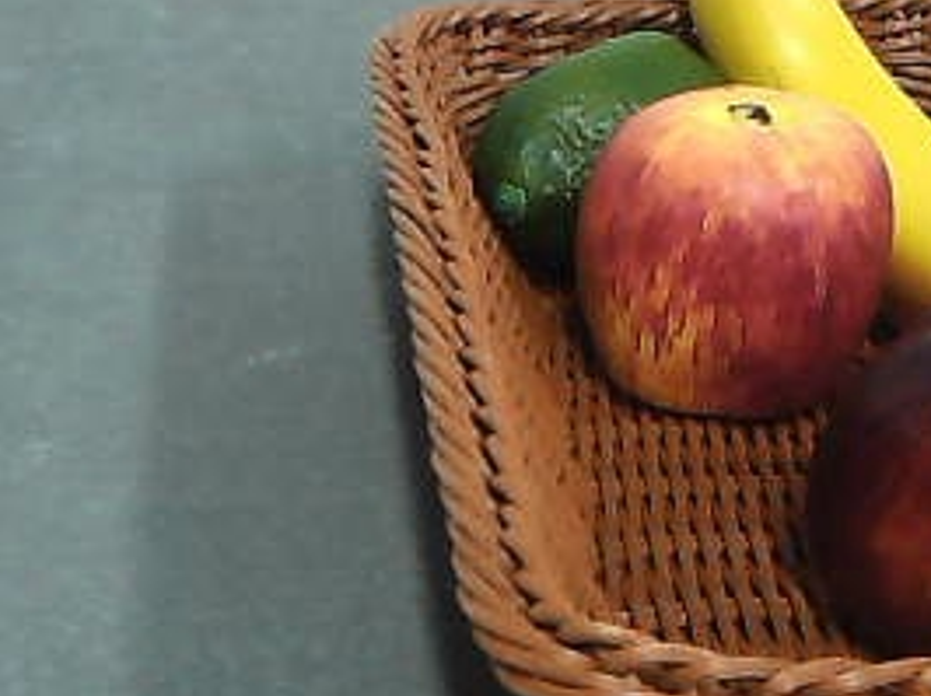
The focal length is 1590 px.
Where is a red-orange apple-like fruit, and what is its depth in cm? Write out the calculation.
Pixel: (733, 246)
Edge pixels: (708, 415), (755, 89)
Size in the image = sqrt((755 - 708)^2 + (415 - 89)^2) = 329 px
Actual size: about 7.2 cm
Depth = focal length * actual size / size in the image = 1590 * 7.2 / 329 = 34.8 cm
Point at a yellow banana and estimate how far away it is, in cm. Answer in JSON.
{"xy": [771, 19], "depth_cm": 41.0}
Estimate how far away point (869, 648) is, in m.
0.299
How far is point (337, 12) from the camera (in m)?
0.631
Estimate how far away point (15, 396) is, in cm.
38.8
